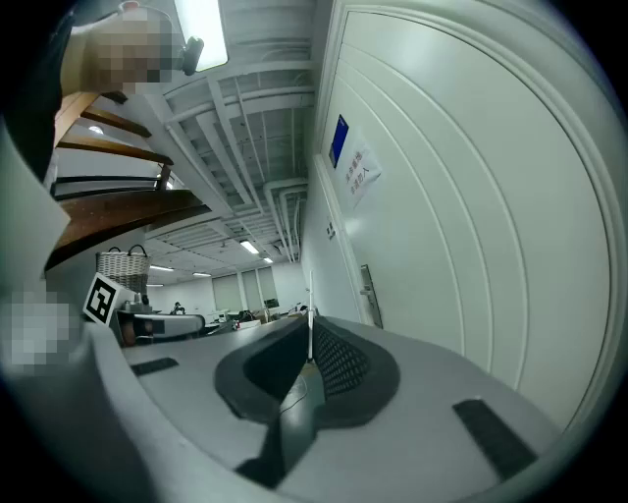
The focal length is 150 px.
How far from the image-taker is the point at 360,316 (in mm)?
871

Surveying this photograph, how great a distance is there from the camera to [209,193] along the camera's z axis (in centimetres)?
147.7

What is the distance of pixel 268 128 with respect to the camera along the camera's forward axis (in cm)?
112.0

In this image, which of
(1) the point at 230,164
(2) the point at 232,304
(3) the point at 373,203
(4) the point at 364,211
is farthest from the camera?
(2) the point at 232,304

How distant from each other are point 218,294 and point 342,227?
14.897ft

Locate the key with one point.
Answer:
[310, 320]

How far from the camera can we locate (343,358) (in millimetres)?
73

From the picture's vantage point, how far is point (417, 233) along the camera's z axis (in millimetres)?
373

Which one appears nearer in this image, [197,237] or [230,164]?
[230,164]

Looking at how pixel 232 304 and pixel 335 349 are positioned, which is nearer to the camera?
pixel 335 349

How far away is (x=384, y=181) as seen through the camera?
45.3 cm

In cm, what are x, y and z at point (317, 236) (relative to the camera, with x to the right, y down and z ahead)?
(3.3, -15.1, 173.7)

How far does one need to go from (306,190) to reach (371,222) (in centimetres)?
138.0

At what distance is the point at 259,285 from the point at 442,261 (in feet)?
14.04

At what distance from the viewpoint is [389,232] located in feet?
1.65

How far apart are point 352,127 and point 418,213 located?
0.47 meters

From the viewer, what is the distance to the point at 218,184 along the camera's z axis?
1612mm

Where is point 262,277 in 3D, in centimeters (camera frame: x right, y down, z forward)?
(-149.0, 81.4, 405.8)
